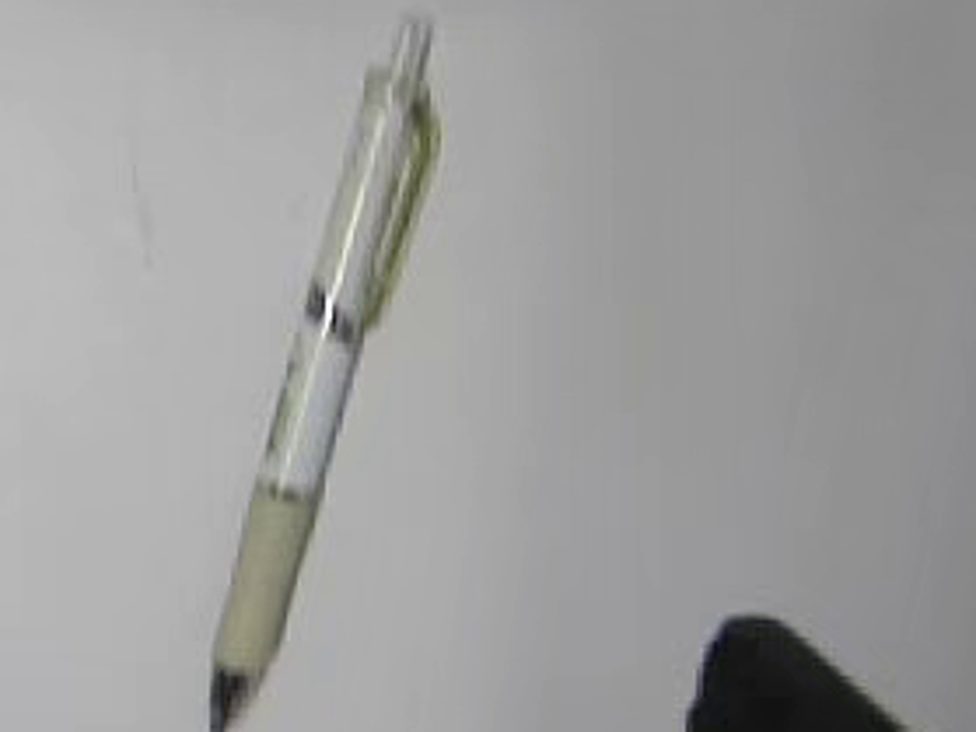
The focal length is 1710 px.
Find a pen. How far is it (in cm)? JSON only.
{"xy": [393, 138], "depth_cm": 31.1}
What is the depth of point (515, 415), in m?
0.331
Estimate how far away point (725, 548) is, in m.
0.336
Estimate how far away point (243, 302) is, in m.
0.326
